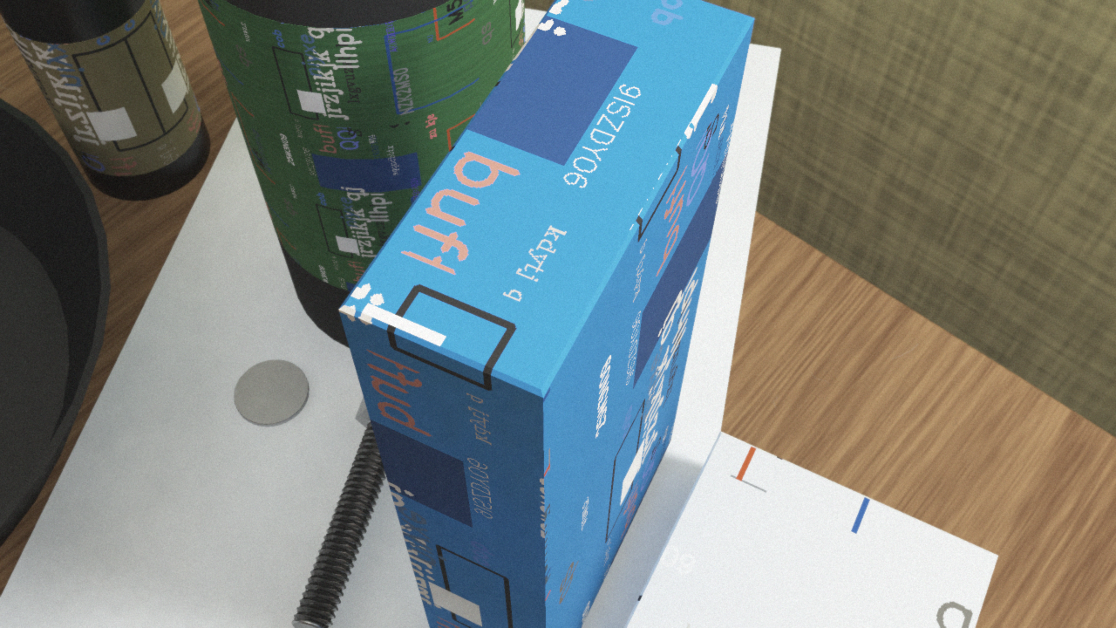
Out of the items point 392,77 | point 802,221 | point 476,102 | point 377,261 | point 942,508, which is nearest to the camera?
point 377,261

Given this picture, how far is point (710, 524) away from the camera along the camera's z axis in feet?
1.12

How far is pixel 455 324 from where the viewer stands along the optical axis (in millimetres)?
188

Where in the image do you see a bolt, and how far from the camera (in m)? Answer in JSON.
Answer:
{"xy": [343, 533], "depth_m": 0.353}

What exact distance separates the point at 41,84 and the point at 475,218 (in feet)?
0.87

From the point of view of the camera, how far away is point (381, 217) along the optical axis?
1.096 feet

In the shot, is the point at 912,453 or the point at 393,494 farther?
the point at 912,453

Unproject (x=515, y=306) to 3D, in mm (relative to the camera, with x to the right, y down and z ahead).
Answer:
(-7, -1, 190)

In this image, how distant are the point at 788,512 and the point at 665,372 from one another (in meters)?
0.07

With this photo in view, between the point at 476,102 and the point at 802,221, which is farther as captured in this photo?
the point at 802,221

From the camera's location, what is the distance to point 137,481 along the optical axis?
377 millimetres

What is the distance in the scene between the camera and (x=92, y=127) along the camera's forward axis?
40.7 centimetres

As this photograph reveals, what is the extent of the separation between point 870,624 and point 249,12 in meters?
0.23

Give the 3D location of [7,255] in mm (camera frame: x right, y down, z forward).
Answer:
(-203, -21, 423)

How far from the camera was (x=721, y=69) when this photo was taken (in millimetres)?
219

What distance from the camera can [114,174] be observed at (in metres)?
0.43

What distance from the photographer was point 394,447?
0.23m

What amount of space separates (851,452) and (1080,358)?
361 millimetres
